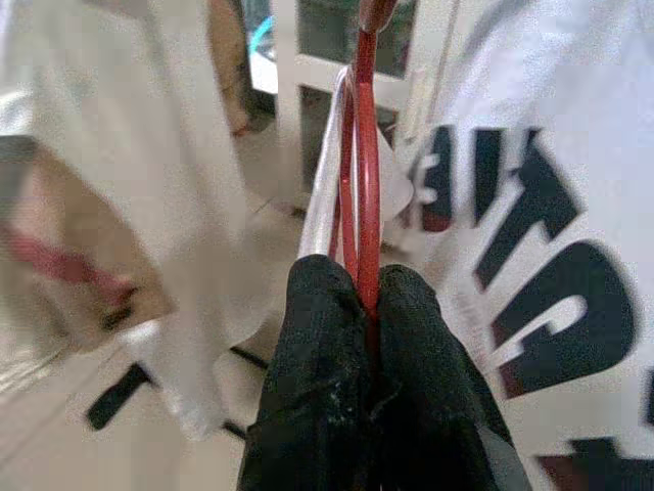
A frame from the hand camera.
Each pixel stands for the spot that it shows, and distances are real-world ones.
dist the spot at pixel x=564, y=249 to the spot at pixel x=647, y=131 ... 3 inches
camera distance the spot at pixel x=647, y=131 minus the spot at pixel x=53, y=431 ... -25 inches
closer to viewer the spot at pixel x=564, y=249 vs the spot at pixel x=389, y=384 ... the spot at pixel x=389, y=384
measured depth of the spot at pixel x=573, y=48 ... 9 inches
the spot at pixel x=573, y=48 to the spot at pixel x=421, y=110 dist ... 23 inches
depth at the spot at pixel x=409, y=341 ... 3 inches
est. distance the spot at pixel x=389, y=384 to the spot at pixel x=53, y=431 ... 41 inches
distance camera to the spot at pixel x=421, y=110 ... 31 inches
